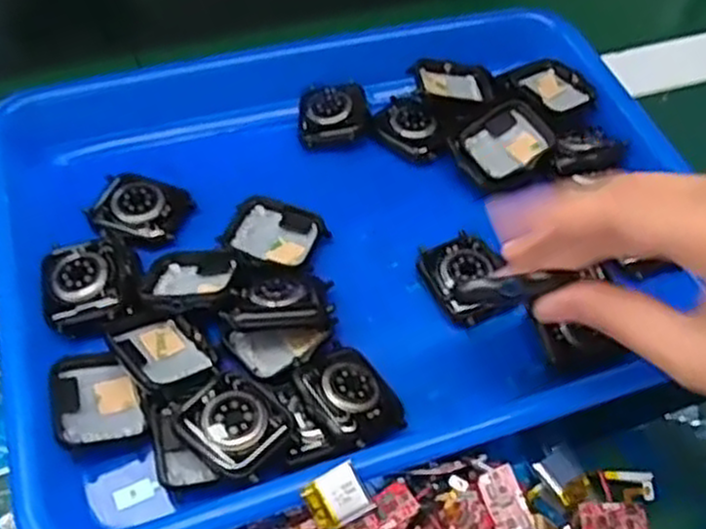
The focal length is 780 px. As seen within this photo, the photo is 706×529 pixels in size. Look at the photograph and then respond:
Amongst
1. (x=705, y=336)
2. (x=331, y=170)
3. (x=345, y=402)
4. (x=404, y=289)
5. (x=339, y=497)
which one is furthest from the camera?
(x=331, y=170)

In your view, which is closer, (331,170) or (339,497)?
(339,497)

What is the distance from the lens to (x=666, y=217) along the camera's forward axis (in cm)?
23.2

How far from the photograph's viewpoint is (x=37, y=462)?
0.290m

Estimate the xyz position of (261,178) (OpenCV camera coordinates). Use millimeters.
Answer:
(-46, -44, 399)

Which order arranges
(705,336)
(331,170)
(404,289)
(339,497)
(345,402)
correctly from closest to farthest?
1. (705,336)
2. (339,497)
3. (345,402)
4. (404,289)
5. (331,170)

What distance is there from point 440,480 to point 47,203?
22.9 centimetres

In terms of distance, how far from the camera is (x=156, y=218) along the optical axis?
0.373m

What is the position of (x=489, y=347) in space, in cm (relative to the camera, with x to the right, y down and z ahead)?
(6.1, 3.7, 34.9)

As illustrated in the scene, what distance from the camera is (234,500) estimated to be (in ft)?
0.936

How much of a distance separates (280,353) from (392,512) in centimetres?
9.2

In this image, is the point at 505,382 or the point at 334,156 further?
the point at 334,156

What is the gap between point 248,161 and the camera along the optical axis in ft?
1.338

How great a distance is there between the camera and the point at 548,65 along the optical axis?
17.42 inches

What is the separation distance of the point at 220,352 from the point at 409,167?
14.1cm

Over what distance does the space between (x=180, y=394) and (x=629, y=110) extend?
272 mm

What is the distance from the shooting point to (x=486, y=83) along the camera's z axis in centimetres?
43.5

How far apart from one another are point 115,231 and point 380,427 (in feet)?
0.511

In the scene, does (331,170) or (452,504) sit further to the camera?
(331,170)

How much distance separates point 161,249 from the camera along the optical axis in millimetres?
366

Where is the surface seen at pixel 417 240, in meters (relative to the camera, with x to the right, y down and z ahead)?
(0.031, -0.012, 0.378)

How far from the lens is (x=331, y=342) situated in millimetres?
335

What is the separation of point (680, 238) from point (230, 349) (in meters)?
0.187
